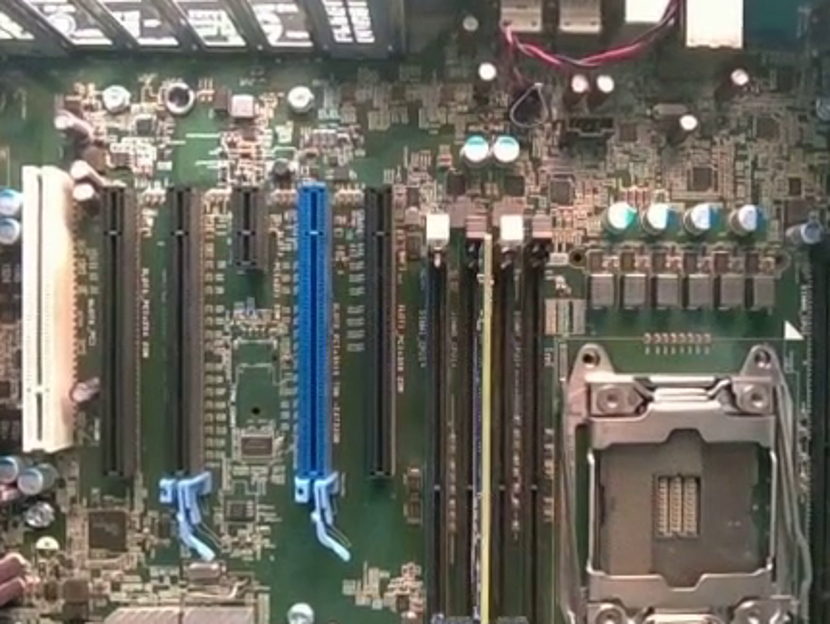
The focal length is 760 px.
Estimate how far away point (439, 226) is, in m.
0.227
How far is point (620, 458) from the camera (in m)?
0.243
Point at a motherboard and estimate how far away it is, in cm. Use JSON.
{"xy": [354, 354], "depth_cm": 24.3}
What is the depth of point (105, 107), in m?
0.240
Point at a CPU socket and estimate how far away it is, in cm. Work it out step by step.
Location: (670, 482)
Endpoints: (558, 504), (788, 504)
Size in pixels = 788 - 558 = 230 px
Physical size ≈ 7.5 cm
Depth = focal length · physical size / size in pixels = 760 · 7.5 / 230 = 24.8 cm
